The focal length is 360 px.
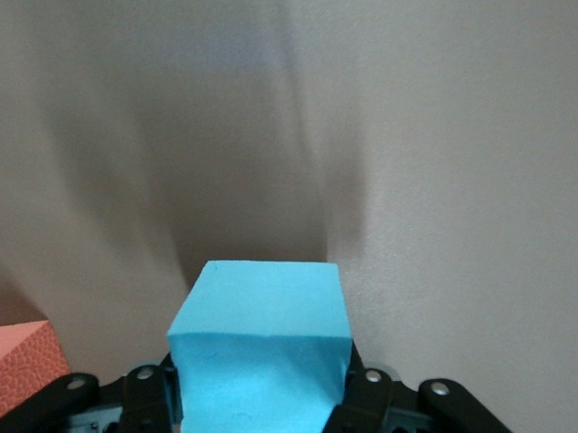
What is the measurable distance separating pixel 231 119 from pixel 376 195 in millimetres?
77

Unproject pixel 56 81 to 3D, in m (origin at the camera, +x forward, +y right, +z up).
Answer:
(0.159, -0.105, 0.061)

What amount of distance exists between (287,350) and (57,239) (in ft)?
0.459

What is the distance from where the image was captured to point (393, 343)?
193 mm

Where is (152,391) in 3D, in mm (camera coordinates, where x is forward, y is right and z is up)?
(103, -40, -51)

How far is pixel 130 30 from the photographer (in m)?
0.153

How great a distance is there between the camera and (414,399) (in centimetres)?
10.8

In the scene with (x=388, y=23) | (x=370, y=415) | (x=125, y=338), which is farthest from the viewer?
(x=125, y=338)

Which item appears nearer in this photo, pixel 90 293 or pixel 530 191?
pixel 530 191

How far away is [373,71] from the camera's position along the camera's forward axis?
155 millimetres

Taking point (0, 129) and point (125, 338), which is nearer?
point (0, 129)

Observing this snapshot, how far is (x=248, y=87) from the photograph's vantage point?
15.8 centimetres

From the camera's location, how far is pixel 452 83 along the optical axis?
6.14 inches

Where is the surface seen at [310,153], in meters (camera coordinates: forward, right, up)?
(0.166, 0.010, 0.029)

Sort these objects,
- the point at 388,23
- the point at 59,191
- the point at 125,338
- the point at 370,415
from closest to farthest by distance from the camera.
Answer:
the point at 370,415 < the point at 388,23 < the point at 59,191 < the point at 125,338

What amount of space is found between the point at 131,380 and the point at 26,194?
12.0cm

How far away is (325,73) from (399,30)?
3.6cm

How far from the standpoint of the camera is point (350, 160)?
16.6 cm

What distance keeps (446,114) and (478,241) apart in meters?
0.066

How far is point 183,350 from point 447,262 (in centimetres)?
13.4

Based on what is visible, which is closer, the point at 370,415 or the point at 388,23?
the point at 370,415

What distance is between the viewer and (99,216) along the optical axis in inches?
6.94

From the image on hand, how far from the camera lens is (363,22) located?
150mm
